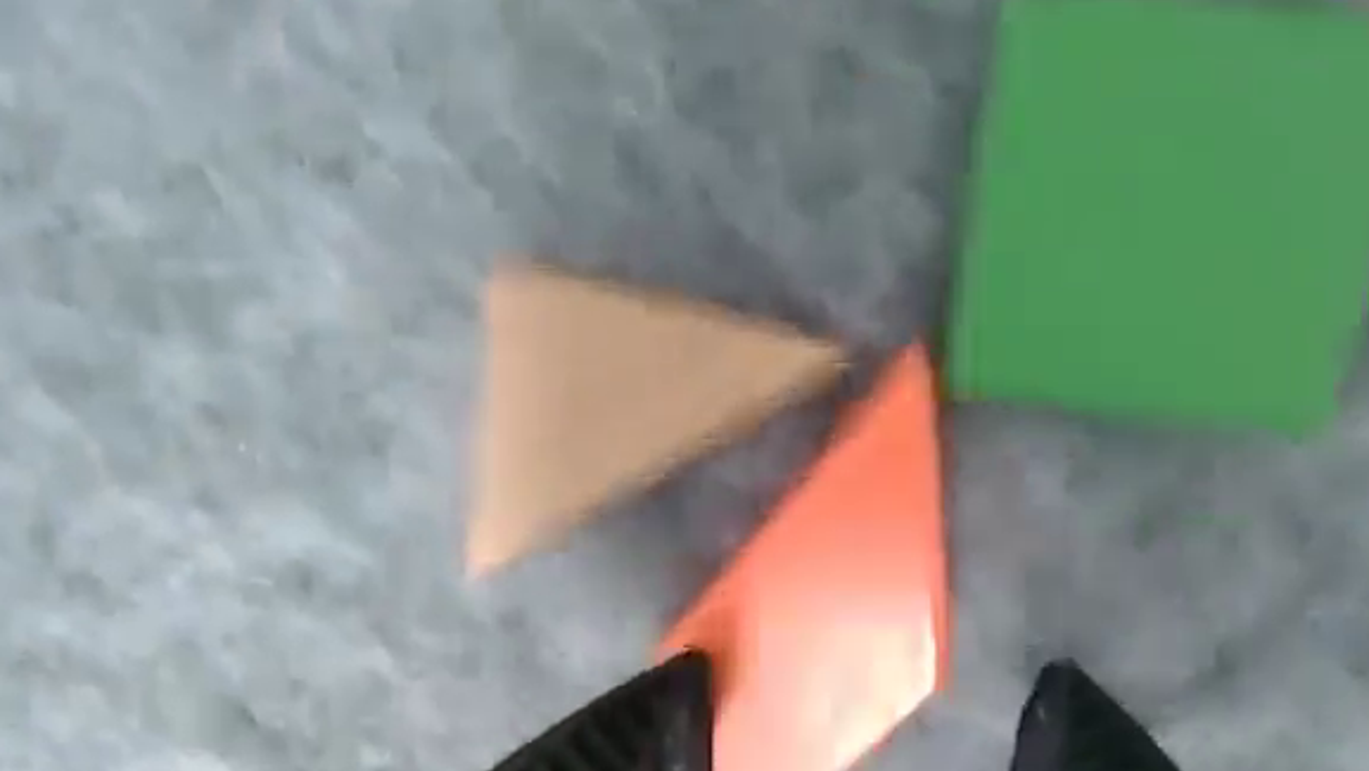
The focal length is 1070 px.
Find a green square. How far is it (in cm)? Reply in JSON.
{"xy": [1175, 207], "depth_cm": 10.1}
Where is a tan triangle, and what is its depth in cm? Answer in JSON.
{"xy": [608, 399], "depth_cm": 11.6}
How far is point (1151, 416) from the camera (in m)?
0.108
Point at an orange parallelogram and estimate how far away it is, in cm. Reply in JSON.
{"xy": [819, 620], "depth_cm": 11.0}
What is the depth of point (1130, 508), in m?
0.120
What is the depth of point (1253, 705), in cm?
12.8
